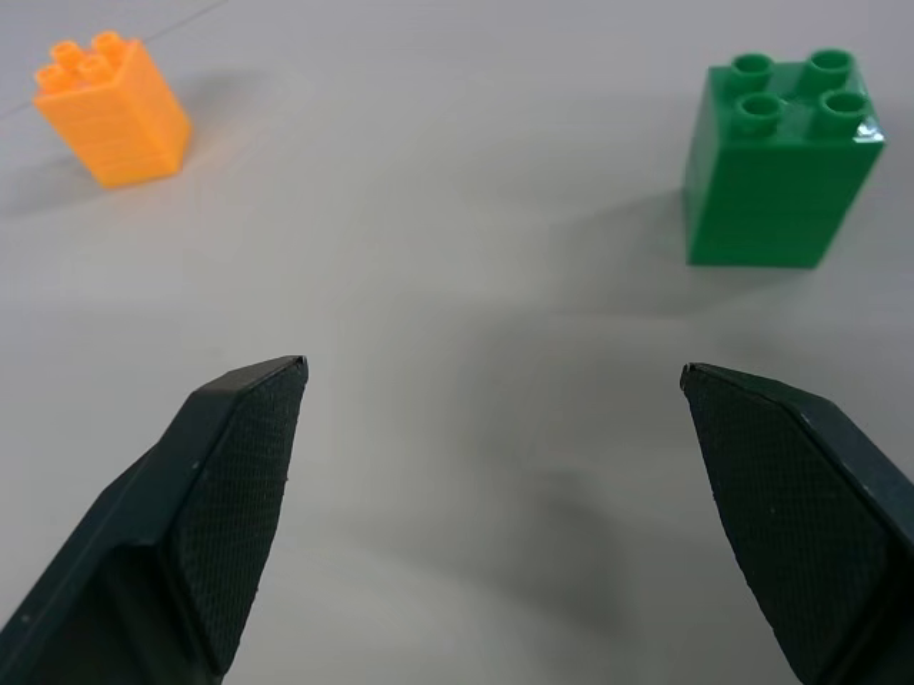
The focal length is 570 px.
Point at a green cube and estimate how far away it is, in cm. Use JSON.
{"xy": [781, 160], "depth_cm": 12.1}
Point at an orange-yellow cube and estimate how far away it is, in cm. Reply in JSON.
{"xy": [113, 109], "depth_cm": 19.3}
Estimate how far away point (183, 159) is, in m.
0.217
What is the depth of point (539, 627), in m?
0.101
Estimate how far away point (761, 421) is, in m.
0.075
